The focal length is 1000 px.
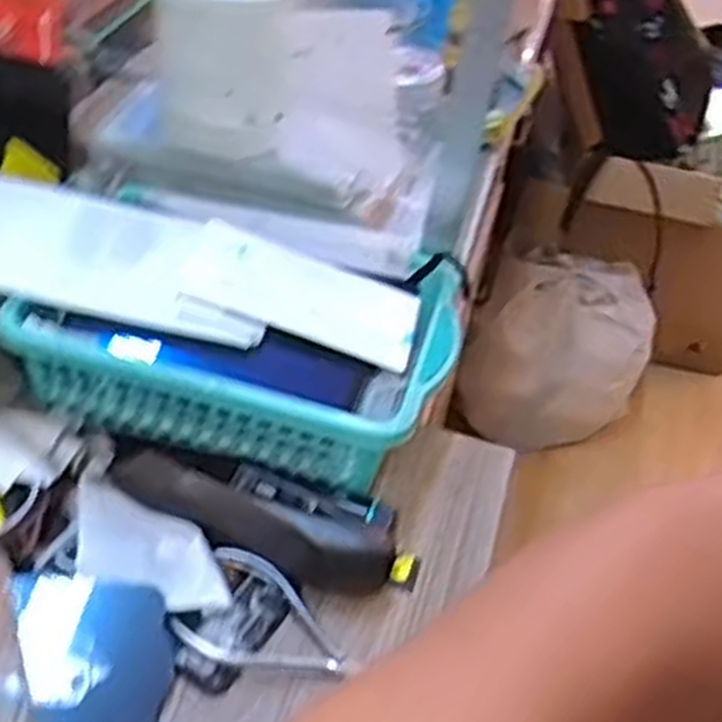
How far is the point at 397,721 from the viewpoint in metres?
0.25

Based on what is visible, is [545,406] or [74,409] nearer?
[74,409]

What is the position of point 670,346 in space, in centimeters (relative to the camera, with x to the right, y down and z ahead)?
(52.7, -2.5, 173.8)

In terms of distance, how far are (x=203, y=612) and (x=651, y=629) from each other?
0.22 metres

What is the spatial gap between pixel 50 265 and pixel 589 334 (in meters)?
1.10

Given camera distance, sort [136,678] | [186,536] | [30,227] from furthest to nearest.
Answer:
[30,227], [186,536], [136,678]

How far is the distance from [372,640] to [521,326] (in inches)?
41.20

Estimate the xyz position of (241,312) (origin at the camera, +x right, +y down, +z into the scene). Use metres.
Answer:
(-0.062, -0.025, 0.516)

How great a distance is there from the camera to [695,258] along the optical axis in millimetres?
1559

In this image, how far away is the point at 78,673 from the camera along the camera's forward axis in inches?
16.71

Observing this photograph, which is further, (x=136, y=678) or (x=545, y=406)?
(x=545, y=406)

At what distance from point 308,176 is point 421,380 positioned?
0.16 meters

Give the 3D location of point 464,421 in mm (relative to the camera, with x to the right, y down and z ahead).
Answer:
(162, 96, 1588)

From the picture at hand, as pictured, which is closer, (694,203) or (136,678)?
(136,678)

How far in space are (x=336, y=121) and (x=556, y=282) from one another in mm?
1037

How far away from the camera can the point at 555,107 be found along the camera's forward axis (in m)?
1.60

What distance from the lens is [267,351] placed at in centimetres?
52.0

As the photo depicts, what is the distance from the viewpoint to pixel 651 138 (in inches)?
58.33

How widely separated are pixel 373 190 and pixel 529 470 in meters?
1.01

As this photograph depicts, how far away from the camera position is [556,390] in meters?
1.50

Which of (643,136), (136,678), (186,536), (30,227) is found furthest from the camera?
(643,136)

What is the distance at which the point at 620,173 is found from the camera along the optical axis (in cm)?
144.0

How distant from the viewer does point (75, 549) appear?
18.82 inches
